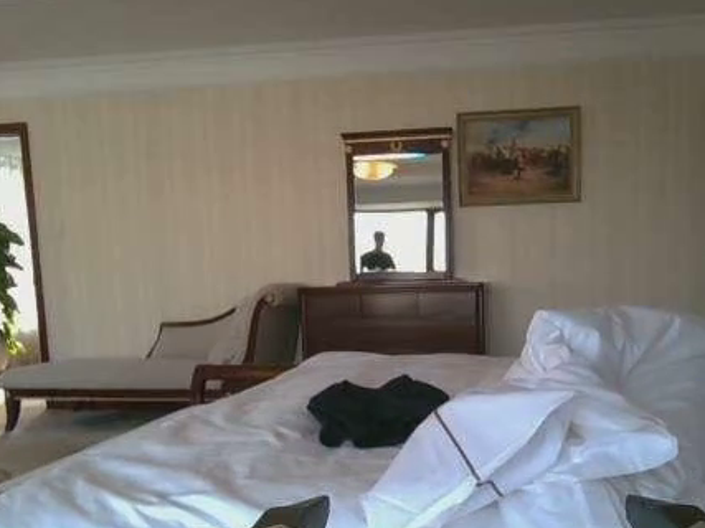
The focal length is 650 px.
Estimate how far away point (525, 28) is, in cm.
406.5
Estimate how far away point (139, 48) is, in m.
4.19
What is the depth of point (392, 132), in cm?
417.3
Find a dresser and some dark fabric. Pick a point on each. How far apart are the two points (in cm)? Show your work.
Dresser: at (398, 317), depth ≈ 391.1 cm
Dark fabric: at (377, 418), depth ≈ 122.8 cm
Gap across the image ≈ 38.8 cm
Depth gap = 391.1 - 122.8 = 268.3 cm
Total distance = √(gap across the image² + depth gap²) = √(38.8² + 268.3²) = 271.1 cm
